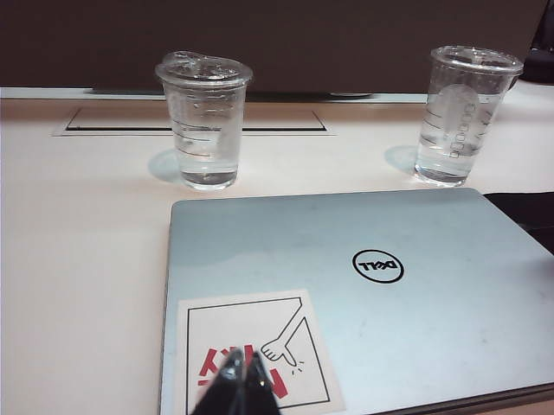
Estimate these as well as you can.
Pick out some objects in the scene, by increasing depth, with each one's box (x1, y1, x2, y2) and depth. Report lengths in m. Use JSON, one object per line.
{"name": "white square sticker", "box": [174, 290, 344, 415], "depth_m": 0.256}
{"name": "silver laptop", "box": [161, 188, 554, 415], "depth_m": 0.285}
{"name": "clear plastic cup", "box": [156, 51, 253, 190], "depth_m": 0.370}
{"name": "clear plastic cup", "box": [415, 46, 523, 187], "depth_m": 0.410}
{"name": "black computer monitor", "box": [0, 0, 545, 93], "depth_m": 0.654}

